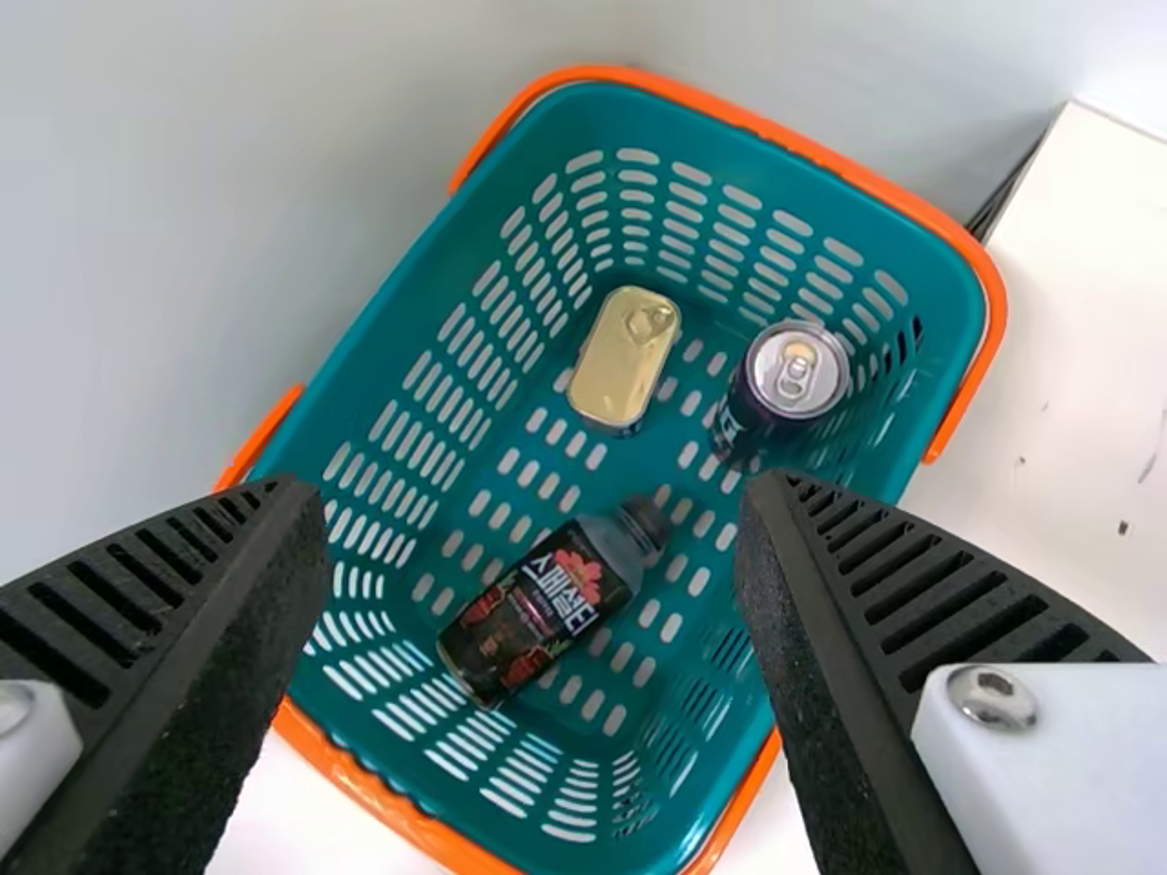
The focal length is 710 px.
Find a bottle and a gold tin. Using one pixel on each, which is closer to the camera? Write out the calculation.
Bottle: at (547, 604), depth: about 43.5 cm
Gold tin: at (626, 360), depth: about 49.2 cm
Depths: 43.5 < 49.2
Closer: bottle
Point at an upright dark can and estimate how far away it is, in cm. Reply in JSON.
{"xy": [799, 374], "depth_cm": 37.8}
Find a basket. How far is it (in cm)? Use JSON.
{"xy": [392, 301], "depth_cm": 34.9}
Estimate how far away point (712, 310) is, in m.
0.541
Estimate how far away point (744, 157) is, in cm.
39.7
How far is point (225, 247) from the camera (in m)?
0.377
